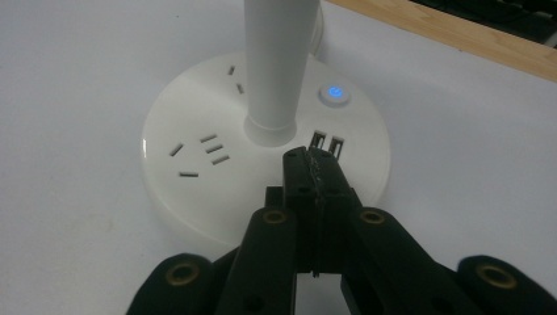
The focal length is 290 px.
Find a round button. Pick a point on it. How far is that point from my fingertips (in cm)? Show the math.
Where the fingertips would meet: at (300, 173), depth ≈ 11.2 cm
Round button: at (333, 92), depth ≈ 14.7 cm
Forward = object depth - fingertip depth = 14.7 - 11.2 = 3.5 cm
Right of the fingertips ≈ 1.9 cm
Down from the fingertips ≈ -4.0 cm
Total distance = sqrt(forward^2 + right^2 + down^2) = sqrt(3.5^2 + 1.9^2 + (-4.0)^2) = 5.6 cm
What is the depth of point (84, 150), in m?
0.15
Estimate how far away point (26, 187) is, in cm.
13.8
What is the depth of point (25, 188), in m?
0.14
